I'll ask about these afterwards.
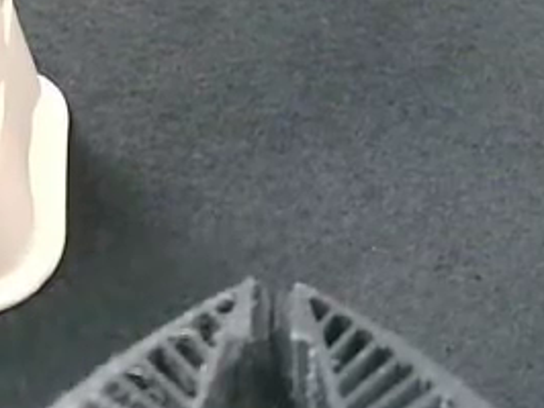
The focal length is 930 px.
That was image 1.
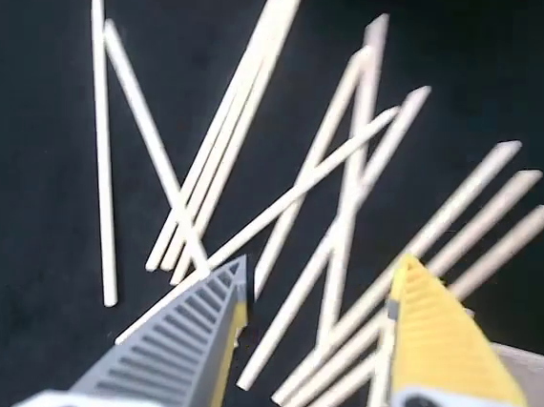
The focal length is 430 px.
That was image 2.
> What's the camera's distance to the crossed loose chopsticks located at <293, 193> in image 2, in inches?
9.4
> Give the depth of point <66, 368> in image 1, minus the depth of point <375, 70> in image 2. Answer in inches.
-1.9
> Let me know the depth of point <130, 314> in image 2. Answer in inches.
9.0
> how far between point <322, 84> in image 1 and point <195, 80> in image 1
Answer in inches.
1.3
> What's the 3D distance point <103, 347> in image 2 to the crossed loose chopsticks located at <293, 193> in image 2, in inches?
5.1
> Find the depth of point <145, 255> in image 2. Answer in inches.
9.2
